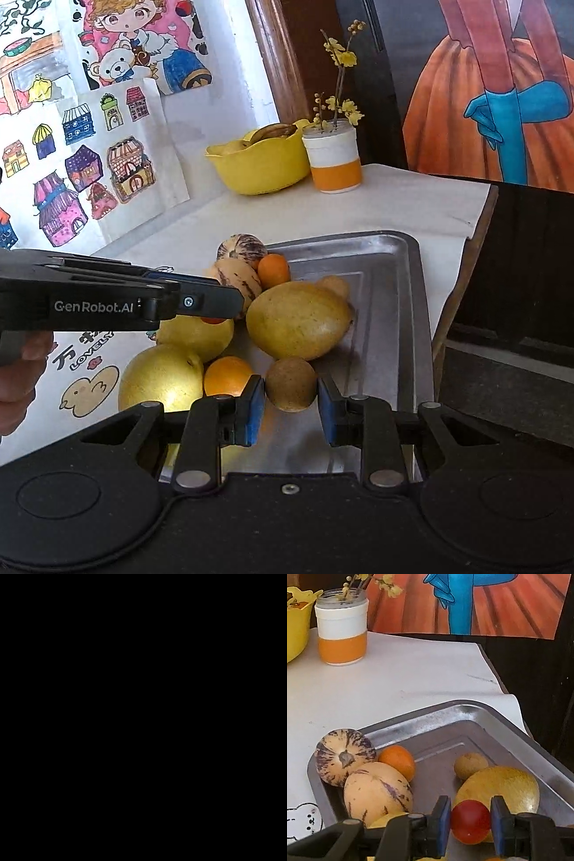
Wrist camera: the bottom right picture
<question>How far into the scene is the point at (342, 840), counting from the camera?</question>
<answer>3.3 inches</answer>
<question>Would you say the red tomato at (469, 822) sits under 3 inches away from the camera? (Y/N)</question>
<answer>N</answer>
<question>distance from camera to the point at (287, 615)?</question>
<answer>13.7 inches</answer>
<question>Out of the point at (324, 695) and the point at (564, 576), which one is the farther away?</question>
<answer>The point at (564, 576)</answer>
<question>For this image, determine the depth of the point at (445, 575).</question>
<answer>28.0 inches</answer>
<question>Which of the point at (486, 622) and the point at (319, 849) is at the greater distance from the camera?</question>
<answer>The point at (486, 622)</answer>
